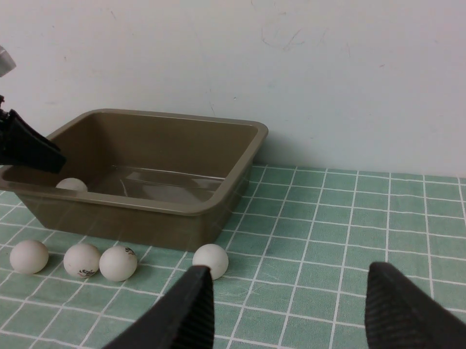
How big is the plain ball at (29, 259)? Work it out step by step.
Real span: about 3.9 cm
Edge pixels: (29, 240), (29, 274)
Span in the image = 274 - 240 = 34 px
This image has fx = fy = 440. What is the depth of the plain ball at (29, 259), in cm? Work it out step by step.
Depth = focal length * real span / span in the image = 440 * 3.9 / 34 = 50.5 cm
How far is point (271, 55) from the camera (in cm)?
61.4
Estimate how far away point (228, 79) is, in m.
0.650
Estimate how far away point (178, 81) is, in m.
0.671
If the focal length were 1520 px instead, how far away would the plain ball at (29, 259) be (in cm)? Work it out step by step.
Depth = focal length * real span / span in the image = 1520 * 3.9 / 34 = 174.4 cm
